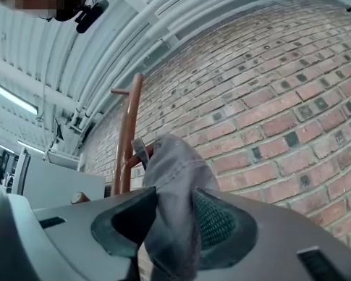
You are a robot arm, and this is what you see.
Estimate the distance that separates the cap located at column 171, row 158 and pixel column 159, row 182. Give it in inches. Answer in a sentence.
The segment joining the cap located at column 171, row 158 and pixel column 159, row 182 has a length of 1.3 in.
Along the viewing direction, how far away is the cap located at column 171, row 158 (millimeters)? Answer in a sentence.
The z-distance from the camera to the cap located at column 171, row 158 is 133 mm.
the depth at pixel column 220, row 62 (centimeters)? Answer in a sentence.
In camera coordinates, pixel column 220, row 62 has a depth of 46.8 cm.
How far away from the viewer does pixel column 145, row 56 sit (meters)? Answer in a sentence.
Pixel column 145, row 56 has a depth from the camera of 0.851 m.
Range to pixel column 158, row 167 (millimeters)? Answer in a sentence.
Seen from the camera, pixel column 158, row 167 lies at a depth of 134 mm.
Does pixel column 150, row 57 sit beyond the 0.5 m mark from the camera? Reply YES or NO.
YES.
